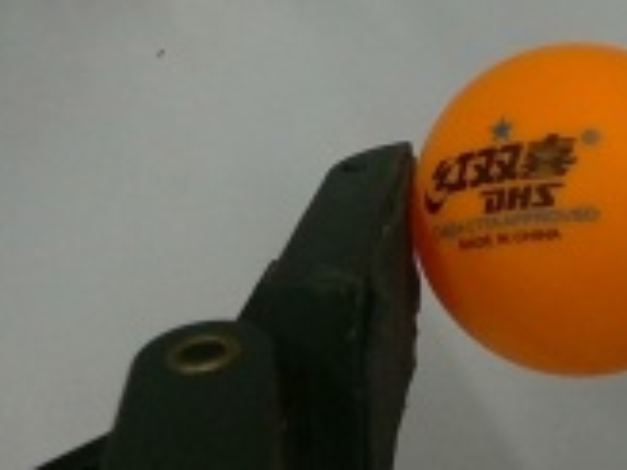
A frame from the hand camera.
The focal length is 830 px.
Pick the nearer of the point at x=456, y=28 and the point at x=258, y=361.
the point at x=258, y=361
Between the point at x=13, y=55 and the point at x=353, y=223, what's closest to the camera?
the point at x=353, y=223
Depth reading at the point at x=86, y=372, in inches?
around 6.9 inches
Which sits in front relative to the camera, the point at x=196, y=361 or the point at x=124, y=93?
the point at x=196, y=361
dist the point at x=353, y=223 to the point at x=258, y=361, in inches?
around 0.7 inches
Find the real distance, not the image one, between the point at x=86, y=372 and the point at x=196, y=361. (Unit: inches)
around 4.3 inches
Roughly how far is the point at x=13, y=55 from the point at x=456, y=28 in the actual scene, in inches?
around 4.1 inches
